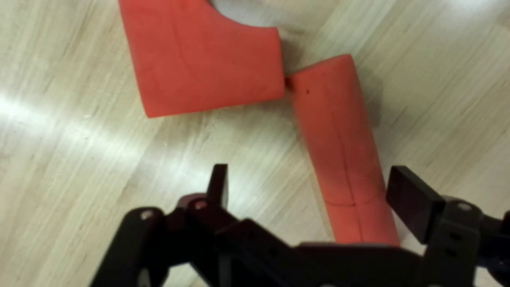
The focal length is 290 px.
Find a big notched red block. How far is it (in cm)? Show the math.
Pixel: (208, 64)
Edges: (132, 59), (279, 39)
Apparent size = sqrt((279 - 132)^2 + (59 - 39)^2) = 148 px
Real size: about 7.5 cm
Depth = focal length * real size / apparent size = 290 * 7.5 / 148 = 14.7 cm
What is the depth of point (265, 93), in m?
0.153
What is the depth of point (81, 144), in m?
0.200
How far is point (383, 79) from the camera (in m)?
0.181
